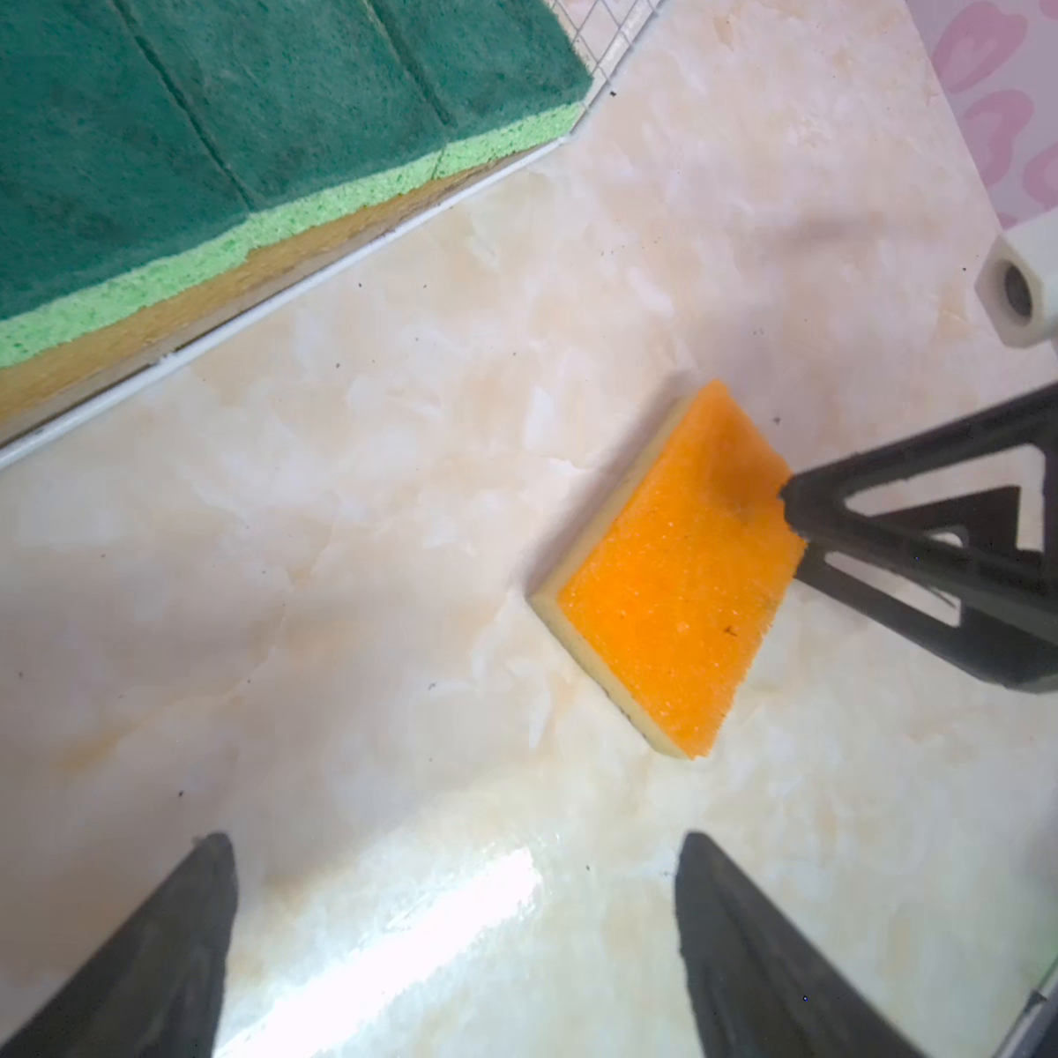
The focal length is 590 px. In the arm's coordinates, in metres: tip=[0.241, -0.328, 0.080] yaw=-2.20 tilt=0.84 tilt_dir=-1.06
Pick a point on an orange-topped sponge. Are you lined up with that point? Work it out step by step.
Orange-topped sponge: at (658, 600)
Going straight down, the gripper lands at: (330, 807)
Gap right in the picture: about 0.102 m
Gap up in the picture: about 0.054 m
Picture right, in the arm's axes = (cos(yaw), sin(yaw)) = (cos(-2.20), sin(-2.20)) = (-0.589, -0.808)
Picture up, in the arm's axes = (-sin(yaw), cos(yaw)) = (0.808, -0.589)
Move = gap right * picture right + gap up * picture up = 0.102 * (-0.589, -0.808) + 0.054 * (0.808, -0.589) = (-0.016, -0.114) m
Target = tip + move = (0.241, -0.328) + (-0.016, -0.114) = (0.225, -0.442) m
Distance to move = sqrt((-0.016)^2 + (-0.114)^2) = 0.115 m
Lined up (within 0.02 m)? 0.115 >= 0.02, so no
